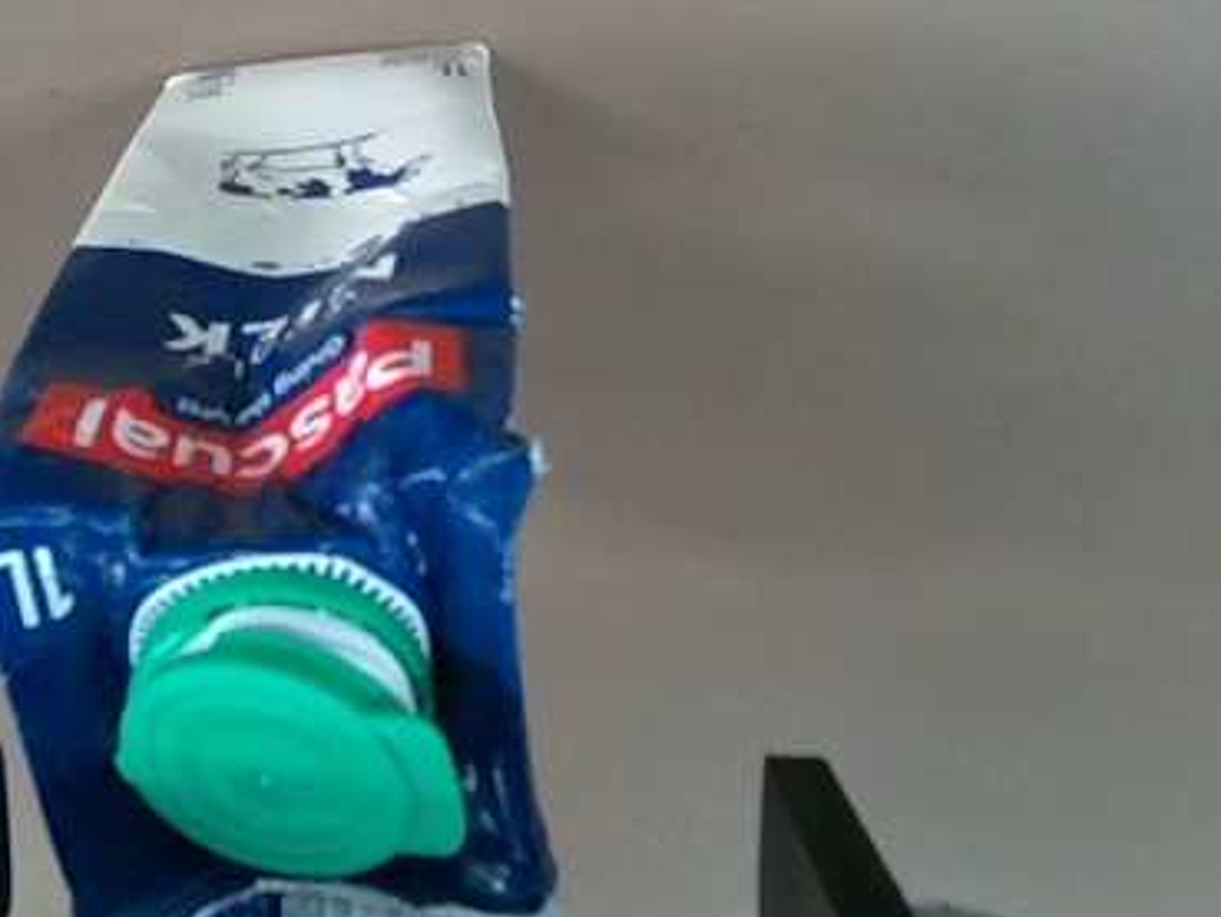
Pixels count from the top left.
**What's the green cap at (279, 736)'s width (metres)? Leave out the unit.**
0.031

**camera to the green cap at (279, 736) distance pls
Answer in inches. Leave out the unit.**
4.7

